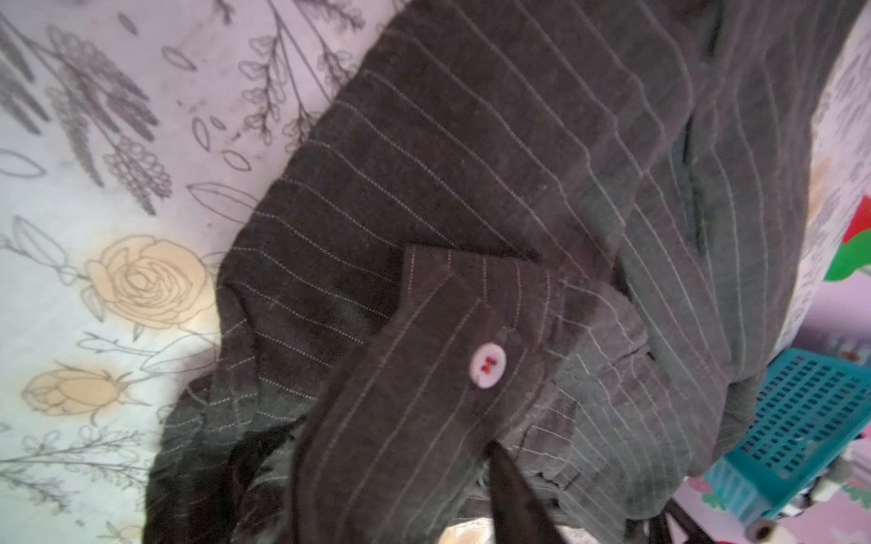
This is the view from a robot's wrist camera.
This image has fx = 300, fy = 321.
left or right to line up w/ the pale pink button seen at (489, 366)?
right
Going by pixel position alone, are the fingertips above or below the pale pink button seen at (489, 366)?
below
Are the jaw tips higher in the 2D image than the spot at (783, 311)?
no
